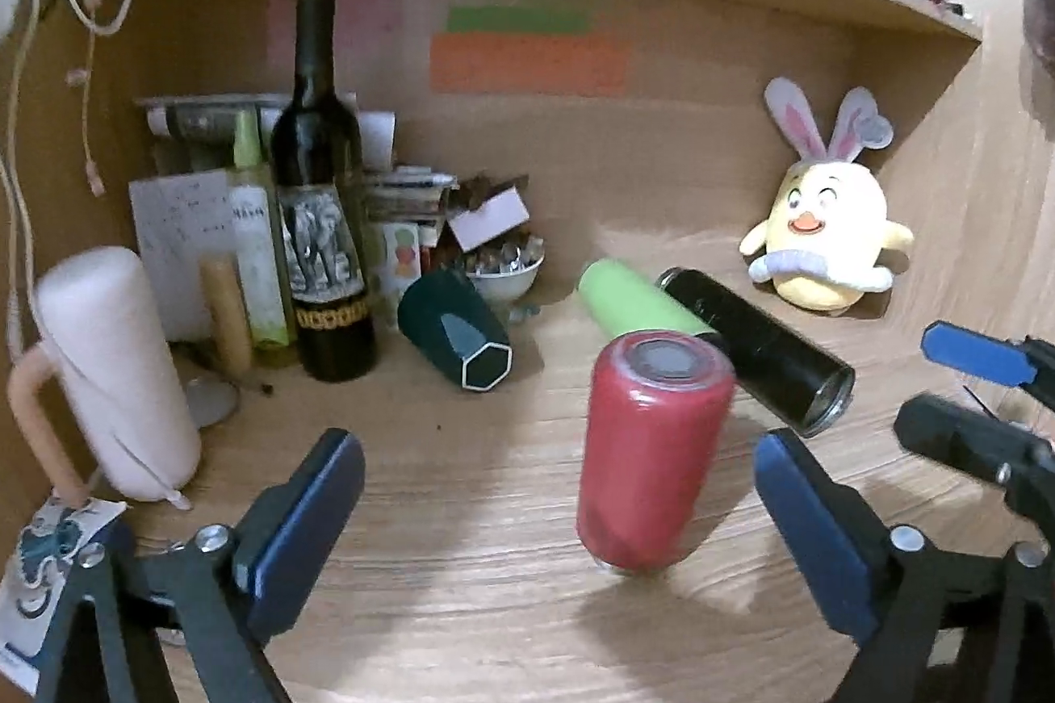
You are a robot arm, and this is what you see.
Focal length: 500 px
From the camera's viewpoint, should the red cup seen at 651,449 be moved left or right to close the sideways gap to the wine bottle seen at 319,227?
=> left
To pass between the dark teal cup seen at 458,344 and the yellow plush chick seen at 827,243 without going around either, which side of the yellow plush chick seen at 827,243 should the fingers skim past, left or right?
=> left
Which way could the yellow plush chick seen at 827,243 slide in the image and risk hitting the wine bottle seen at 319,227, left or right?
=> left
With two side-by-side cameras at this spot, which would have the smaller pixel offset between views: the yellow plush chick seen at 827,243 or the wine bottle seen at 319,227?
=> the yellow plush chick
If the red cup seen at 651,449 and the dark teal cup seen at 458,344 swapped places, which one would move leftward in the picture, the red cup seen at 651,449 or the dark teal cup seen at 458,344?
=> the red cup
Should the camera swing left or right to carry the black cup seen at 759,352 away from the centre of the view?
=> left
